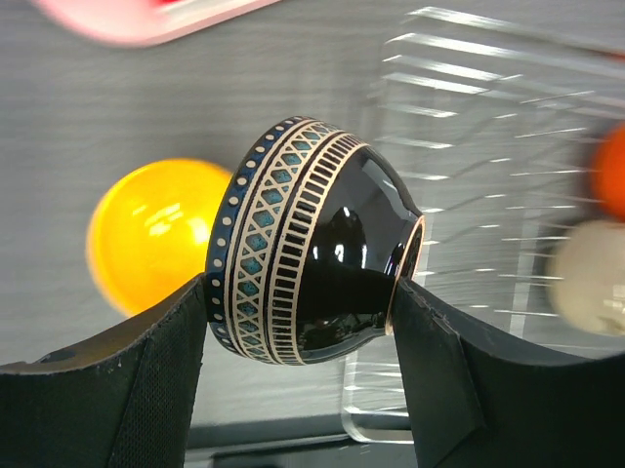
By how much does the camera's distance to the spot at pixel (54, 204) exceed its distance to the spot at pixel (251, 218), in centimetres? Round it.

22

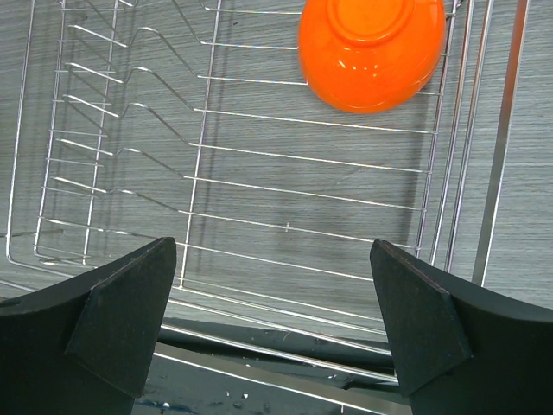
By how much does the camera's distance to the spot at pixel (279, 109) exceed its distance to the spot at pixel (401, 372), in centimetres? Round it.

20

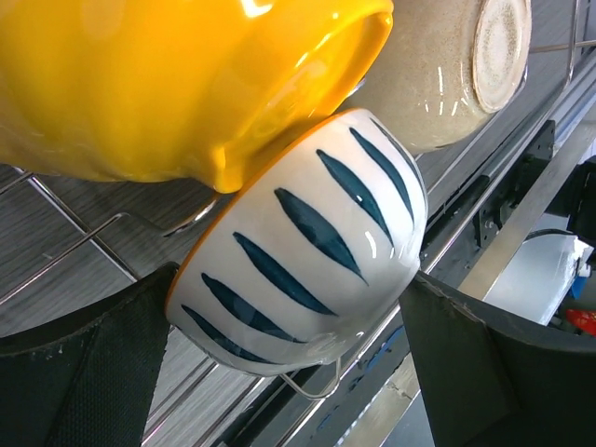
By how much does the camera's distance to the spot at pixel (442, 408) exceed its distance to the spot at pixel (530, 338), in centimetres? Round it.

3

